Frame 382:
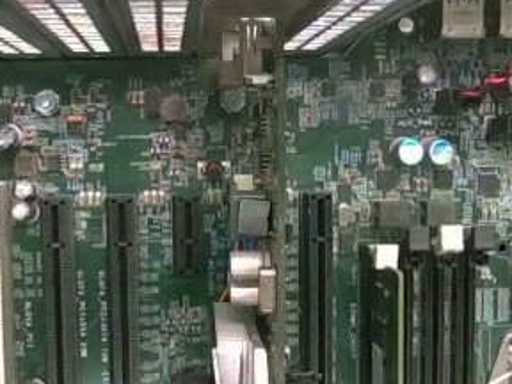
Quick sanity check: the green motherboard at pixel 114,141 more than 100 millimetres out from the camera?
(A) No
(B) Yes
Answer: B
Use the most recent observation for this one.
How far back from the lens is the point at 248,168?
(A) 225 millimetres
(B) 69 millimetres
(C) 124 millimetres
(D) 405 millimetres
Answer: A
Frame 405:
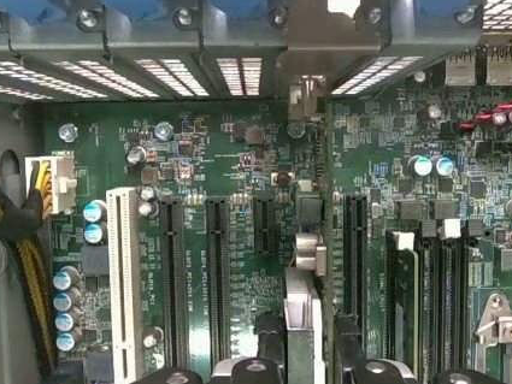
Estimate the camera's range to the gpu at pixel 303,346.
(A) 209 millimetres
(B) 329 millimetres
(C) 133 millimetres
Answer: C
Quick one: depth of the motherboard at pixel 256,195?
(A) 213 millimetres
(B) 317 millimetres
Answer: A
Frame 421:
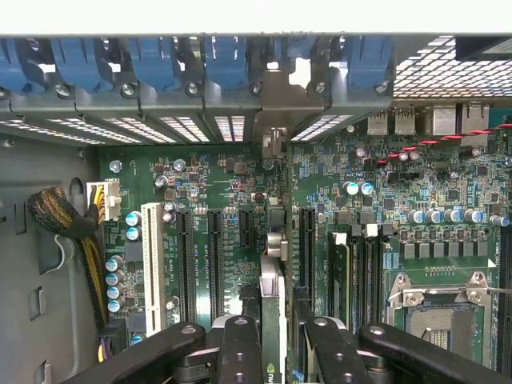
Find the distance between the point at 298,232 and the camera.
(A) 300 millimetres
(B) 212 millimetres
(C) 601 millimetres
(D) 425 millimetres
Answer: B
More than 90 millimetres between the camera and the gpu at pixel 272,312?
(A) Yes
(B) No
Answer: A
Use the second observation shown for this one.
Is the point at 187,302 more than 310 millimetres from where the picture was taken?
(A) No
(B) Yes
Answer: A
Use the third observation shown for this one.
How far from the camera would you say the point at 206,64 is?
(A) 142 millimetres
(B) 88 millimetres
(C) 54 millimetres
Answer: B
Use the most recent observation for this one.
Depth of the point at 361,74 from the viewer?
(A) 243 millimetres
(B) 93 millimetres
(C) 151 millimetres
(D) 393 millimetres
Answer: B
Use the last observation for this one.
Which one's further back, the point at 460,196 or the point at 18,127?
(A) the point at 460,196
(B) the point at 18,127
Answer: A
